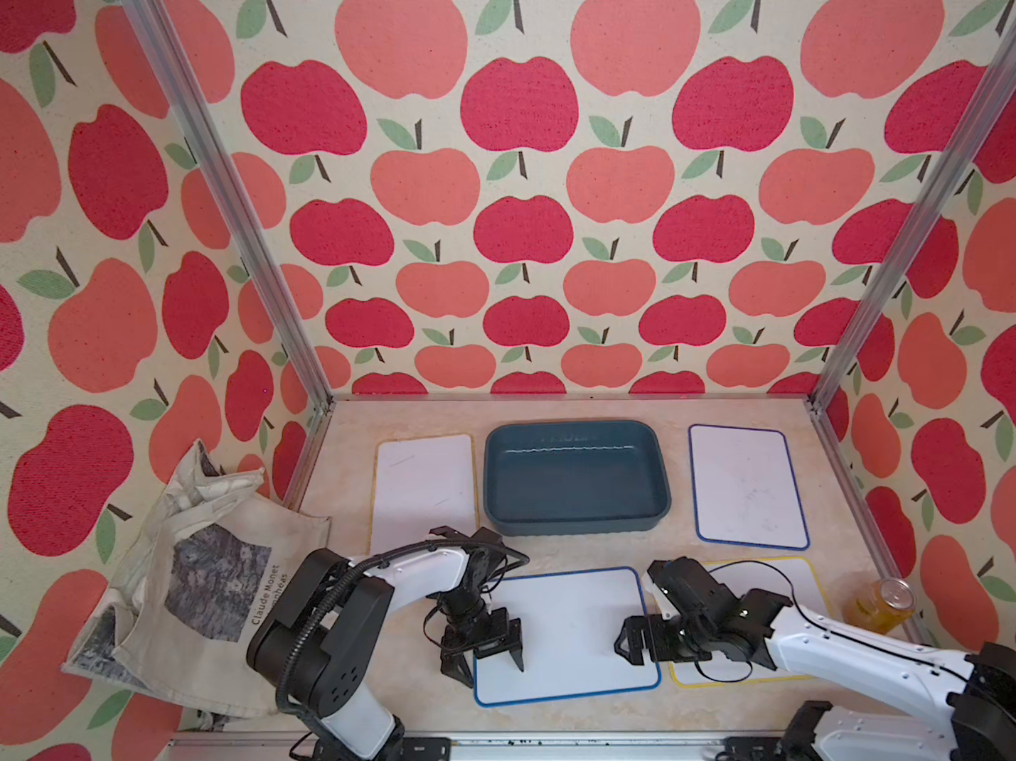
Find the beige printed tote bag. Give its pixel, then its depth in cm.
(216, 560), 82.2 cm
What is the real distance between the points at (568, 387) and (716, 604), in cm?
71.0
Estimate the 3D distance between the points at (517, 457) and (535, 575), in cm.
27.3
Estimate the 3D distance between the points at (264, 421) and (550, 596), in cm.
66.3
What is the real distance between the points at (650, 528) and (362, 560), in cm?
61.7
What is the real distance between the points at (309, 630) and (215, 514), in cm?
45.6
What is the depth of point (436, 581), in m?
0.617
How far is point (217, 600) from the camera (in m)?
0.824
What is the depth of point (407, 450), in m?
1.137
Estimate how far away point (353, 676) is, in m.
0.475
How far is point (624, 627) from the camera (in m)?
0.776
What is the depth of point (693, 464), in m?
1.109
